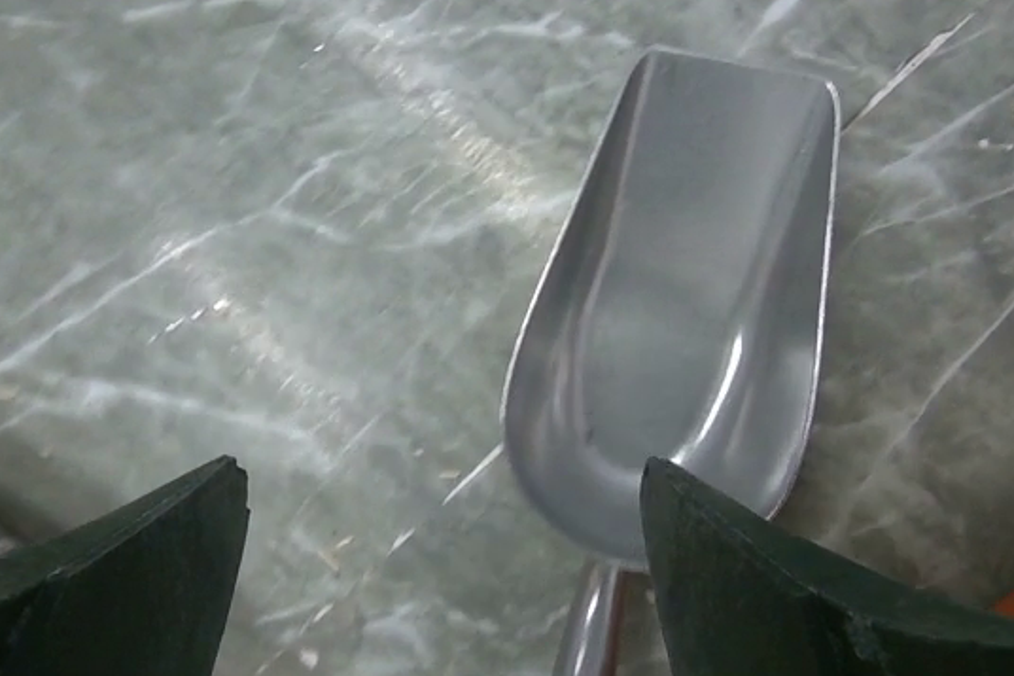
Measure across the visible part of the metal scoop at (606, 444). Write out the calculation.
True size ≈ 9.1 cm
Edges: (502, 424), (793, 481)
Size in the image = √((793 - 502)² + (481 - 424)²) = 297 px
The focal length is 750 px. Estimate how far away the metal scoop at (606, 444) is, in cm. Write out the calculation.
Depth = focal length · true size / size in the image = 750 · 9.1 / 297 = 23.0 cm
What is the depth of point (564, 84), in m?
0.23
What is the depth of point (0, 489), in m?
0.28
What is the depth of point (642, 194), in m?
0.22
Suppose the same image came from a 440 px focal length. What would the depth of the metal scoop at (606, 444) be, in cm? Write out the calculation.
Depth = focal length · true size / size in the image = 440 · 9.1 / 297 = 13.5 cm
